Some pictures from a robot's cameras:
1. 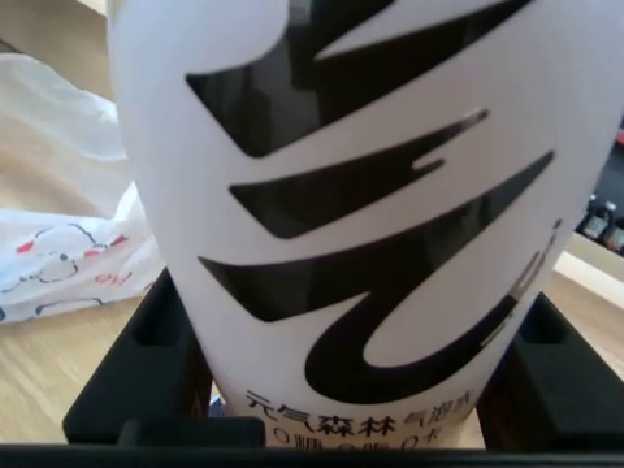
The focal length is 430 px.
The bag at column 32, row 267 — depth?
0.264 metres

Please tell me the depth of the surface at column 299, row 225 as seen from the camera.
0.054 metres

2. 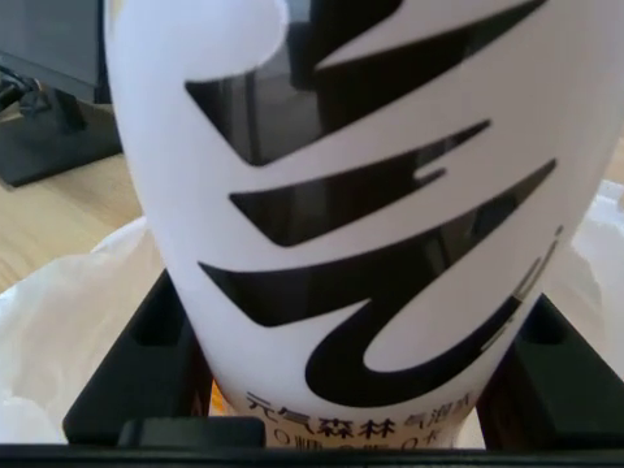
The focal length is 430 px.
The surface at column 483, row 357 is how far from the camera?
0.071 metres

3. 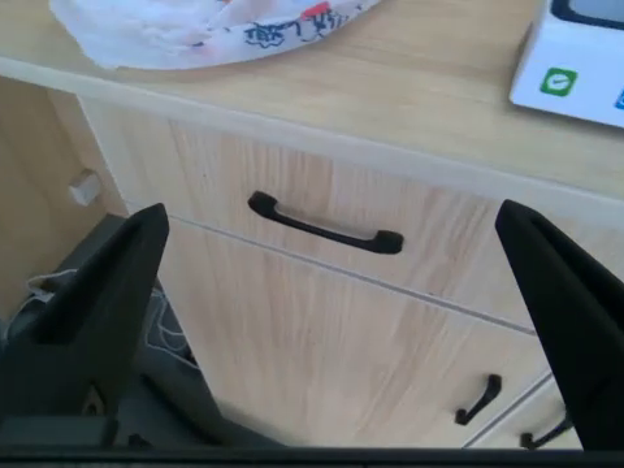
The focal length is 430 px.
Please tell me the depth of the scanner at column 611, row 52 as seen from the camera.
0.267 metres

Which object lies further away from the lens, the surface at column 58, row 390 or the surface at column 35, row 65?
the surface at column 35, row 65

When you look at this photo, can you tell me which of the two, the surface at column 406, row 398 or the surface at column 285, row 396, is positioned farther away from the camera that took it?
the surface at column 285, row 396

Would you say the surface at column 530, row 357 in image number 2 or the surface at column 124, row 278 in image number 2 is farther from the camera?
the surface at column 124, row 278 in image number 2

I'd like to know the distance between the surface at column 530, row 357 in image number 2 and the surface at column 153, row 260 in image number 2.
0.198 metres

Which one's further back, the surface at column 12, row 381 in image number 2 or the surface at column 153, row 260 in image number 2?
the surface at column 153, row 260 in image number 2

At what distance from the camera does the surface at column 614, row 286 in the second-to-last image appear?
0.198 metres

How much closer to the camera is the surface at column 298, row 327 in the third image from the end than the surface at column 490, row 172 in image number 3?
0.208 metres

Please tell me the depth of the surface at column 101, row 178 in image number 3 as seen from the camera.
1.391 metres

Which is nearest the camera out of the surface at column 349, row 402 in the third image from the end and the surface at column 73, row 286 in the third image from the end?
the surface at column 349, row 402 in the third image from the end

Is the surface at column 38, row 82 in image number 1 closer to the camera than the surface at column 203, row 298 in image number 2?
nope

